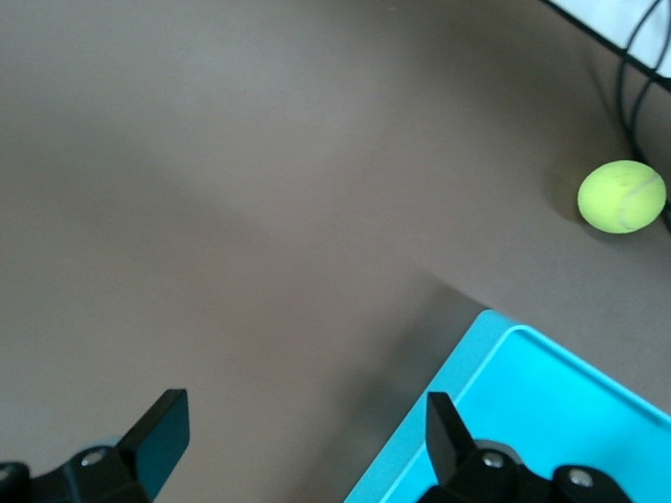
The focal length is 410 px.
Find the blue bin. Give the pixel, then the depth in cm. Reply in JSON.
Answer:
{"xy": [544, 419], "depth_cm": 43.6}

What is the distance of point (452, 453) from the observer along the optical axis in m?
0.115

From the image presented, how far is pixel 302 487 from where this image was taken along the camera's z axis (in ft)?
1.547

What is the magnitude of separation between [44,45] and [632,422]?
2.470 ft

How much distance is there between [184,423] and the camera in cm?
14.7

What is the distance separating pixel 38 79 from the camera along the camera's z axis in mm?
443

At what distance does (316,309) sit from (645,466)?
1.239 ft

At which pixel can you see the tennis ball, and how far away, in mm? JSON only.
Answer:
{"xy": [621, 195], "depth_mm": 356}

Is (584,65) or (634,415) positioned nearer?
(584,65)

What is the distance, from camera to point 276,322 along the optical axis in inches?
17.76

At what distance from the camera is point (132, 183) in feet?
1.468

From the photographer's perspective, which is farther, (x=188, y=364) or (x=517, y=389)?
(x=188, y=364)

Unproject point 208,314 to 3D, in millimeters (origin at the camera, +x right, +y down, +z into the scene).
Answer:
(-147, 70, 457)

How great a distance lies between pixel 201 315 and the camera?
1.502ft

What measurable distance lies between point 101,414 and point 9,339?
0.142m

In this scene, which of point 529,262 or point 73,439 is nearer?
point 529,262

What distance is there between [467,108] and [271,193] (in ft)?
0.721

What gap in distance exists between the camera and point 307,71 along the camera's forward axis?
418 mm

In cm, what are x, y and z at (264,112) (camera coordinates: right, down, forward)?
(-7.7, -14.8, 42.6)
